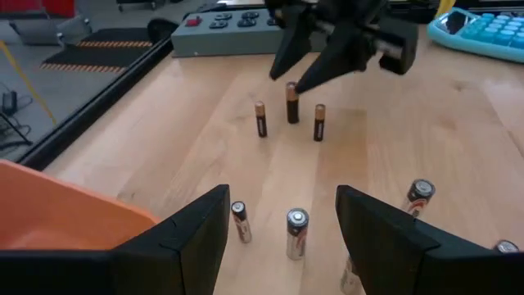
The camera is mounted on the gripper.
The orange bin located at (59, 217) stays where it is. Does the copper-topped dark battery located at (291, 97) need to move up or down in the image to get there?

Down.

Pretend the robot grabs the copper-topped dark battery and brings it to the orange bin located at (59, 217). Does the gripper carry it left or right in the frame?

Left.

